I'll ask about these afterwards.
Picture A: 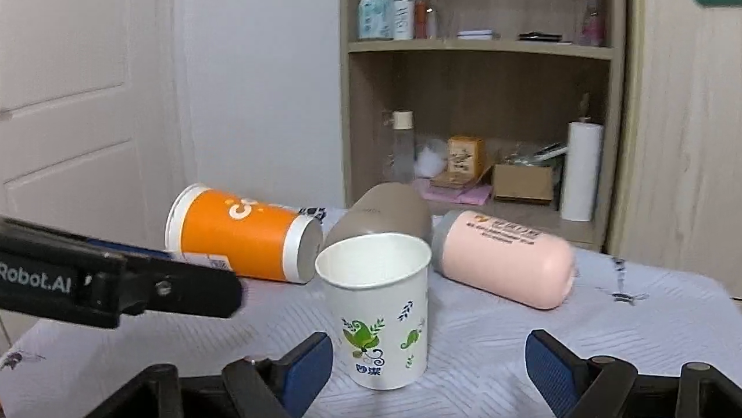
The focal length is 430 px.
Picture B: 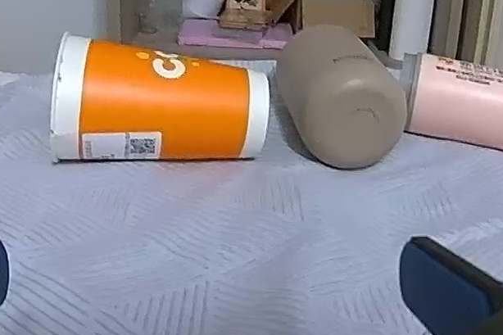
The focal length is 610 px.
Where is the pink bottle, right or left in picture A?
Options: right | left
right
